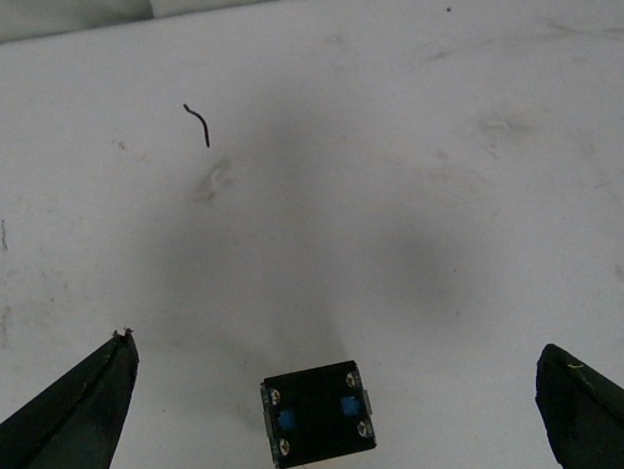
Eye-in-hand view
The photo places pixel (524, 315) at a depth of 25.7 centimetres.
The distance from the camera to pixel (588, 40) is 32.6 centimetres.
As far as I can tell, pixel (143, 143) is 28.7 centimetres from the camera.
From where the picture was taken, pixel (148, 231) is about 26.7 centimetres away.
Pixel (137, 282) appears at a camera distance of 25.6 centimetres.
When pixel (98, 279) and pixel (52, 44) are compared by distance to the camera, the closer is pixel (98, 279).
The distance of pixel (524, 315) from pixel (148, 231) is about 20.3 centimetres.
